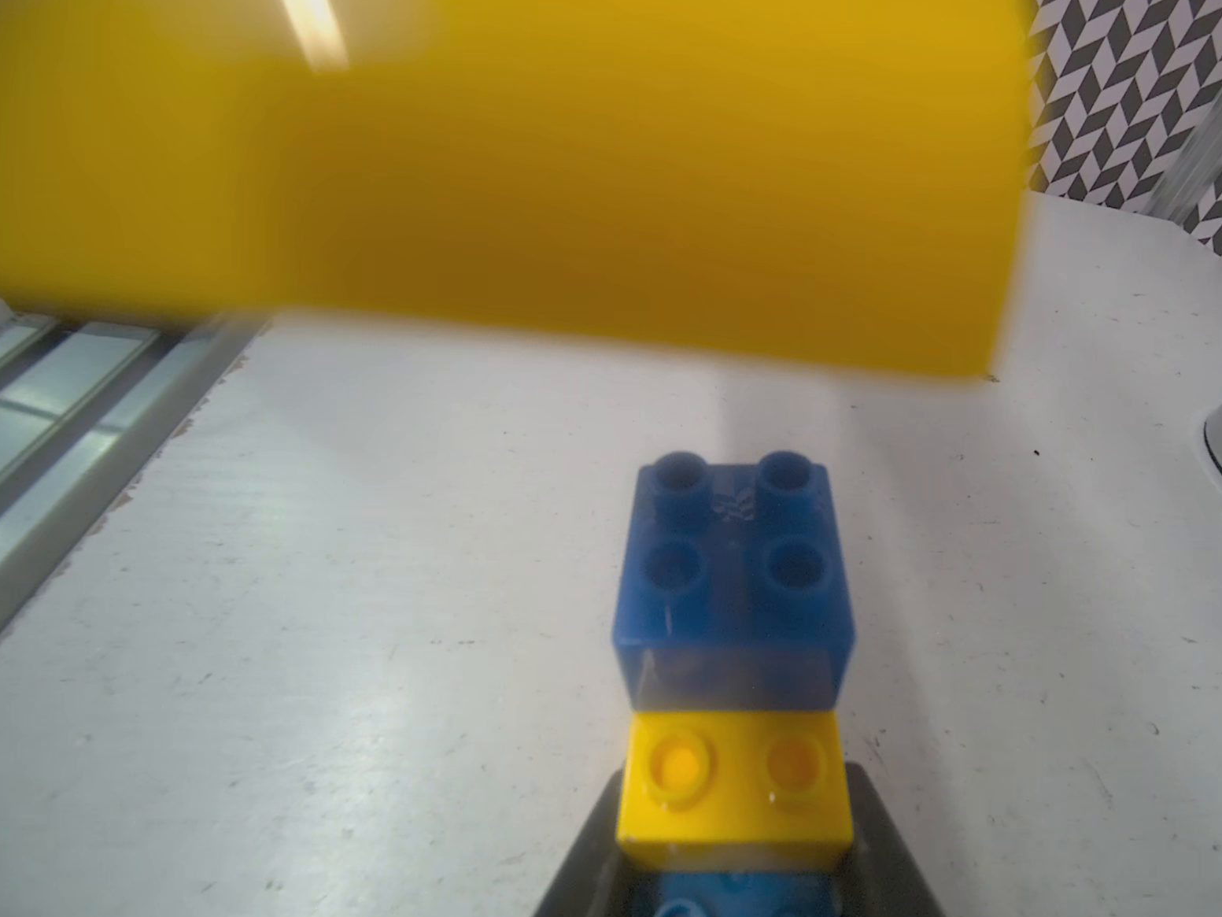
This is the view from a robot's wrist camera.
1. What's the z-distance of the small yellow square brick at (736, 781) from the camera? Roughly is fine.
About 0.07 m from the camera.
